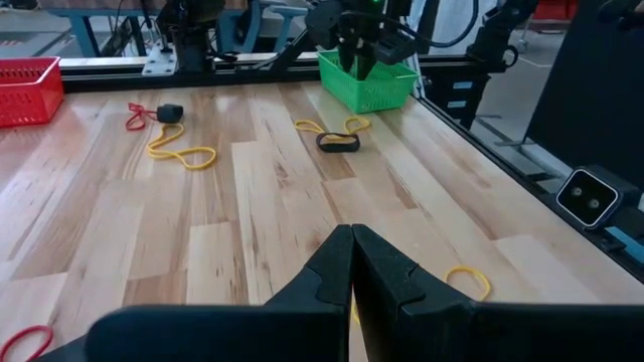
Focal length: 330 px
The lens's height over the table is 22 cm.
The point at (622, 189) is 5 cm above the table.
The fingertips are 13 cm off the table.
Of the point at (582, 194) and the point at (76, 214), the point at (76, 214) is lower.
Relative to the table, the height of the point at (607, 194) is 5 cm.
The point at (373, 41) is 11 cm above the table.
